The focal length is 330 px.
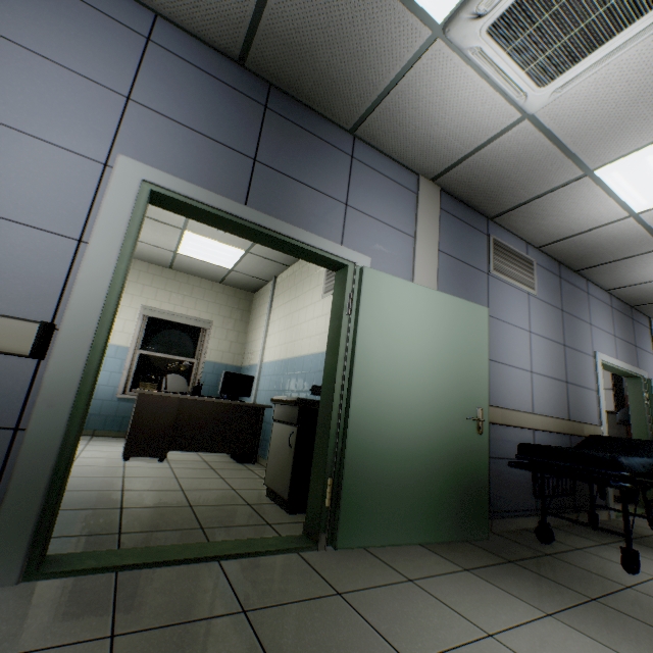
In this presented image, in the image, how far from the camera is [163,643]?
1.20 m

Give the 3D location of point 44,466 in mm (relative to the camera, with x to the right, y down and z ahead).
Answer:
(-1324, 658, 1532)

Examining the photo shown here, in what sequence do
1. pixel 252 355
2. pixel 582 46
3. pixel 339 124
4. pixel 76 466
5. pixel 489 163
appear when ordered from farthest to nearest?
pixel 252 355, pixel 76 466, pixel 489 163, pixel 339 124, pixel 582 46

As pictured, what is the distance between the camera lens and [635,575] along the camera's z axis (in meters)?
2.40

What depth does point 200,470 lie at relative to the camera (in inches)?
158

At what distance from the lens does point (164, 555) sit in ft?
5.85

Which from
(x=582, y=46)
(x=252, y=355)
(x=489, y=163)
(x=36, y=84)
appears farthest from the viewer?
(x=252, y=355)

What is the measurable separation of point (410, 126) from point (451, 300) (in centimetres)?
154

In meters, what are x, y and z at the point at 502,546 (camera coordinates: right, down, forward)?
(1.44, 1.80, 2.67)

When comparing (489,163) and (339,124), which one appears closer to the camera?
(339,124)

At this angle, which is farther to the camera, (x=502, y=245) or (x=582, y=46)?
(x=502, y=245)

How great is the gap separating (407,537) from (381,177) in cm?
300

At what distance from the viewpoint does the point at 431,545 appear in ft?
8.20

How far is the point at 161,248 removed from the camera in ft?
18.9

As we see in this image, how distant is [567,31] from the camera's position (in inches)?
76.4

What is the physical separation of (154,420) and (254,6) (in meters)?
4.31

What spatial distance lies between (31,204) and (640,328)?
830cm

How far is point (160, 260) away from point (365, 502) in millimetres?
5852

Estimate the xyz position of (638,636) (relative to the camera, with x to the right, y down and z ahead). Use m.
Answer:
(1.55, 1.54, 1.63)

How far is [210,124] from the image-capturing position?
226 cm

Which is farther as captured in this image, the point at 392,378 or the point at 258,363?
the point at 258,363

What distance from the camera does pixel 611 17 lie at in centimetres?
186

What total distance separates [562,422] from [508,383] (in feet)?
3.45
